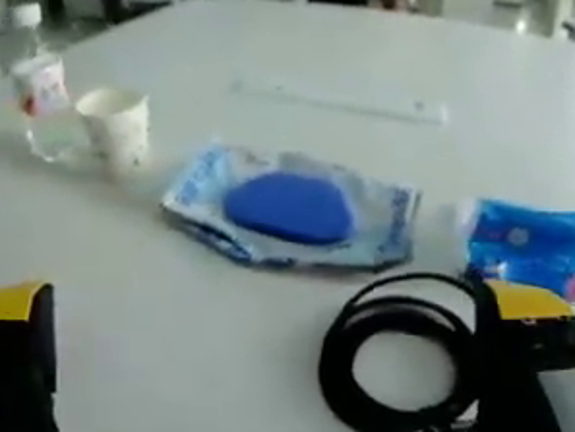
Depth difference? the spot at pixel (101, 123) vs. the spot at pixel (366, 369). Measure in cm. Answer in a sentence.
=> From the viewpoint, the spot at pixel (101, 123) is farther than the spot at pixel (366, 369) by approximately 8.6 cm.
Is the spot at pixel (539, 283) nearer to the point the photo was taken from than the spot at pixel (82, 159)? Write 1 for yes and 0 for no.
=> 1
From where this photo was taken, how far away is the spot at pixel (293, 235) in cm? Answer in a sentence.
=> In this image, the depth of the spot at pixel (293, 235) is roughly 33.3 cm.
